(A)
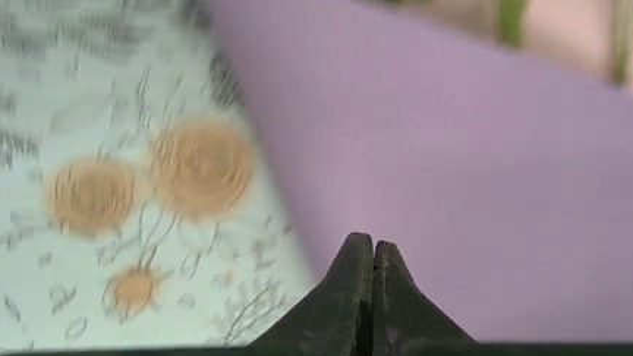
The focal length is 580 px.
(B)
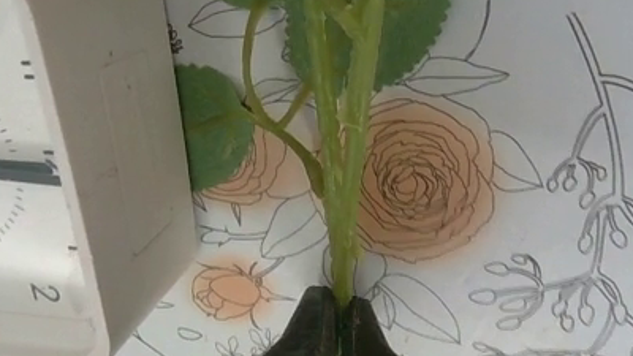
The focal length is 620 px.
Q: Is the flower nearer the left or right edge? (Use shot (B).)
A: Right
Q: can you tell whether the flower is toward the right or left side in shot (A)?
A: Left
